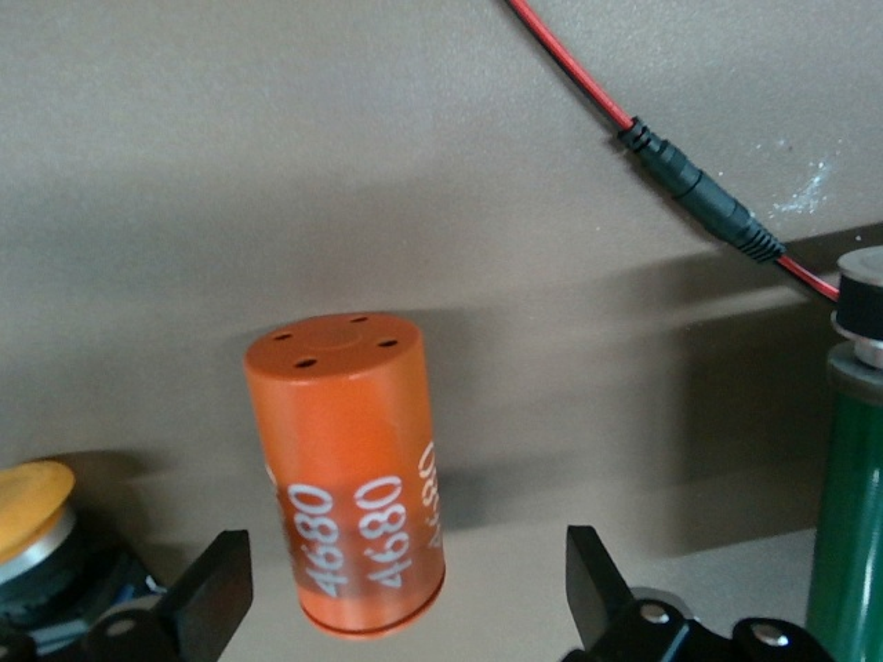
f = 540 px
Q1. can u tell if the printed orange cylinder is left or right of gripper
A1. Left.

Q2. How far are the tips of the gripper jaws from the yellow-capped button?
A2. Approximately 4.2 inches.

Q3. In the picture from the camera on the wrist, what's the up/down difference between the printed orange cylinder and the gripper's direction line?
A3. Up: 1.3 inches.

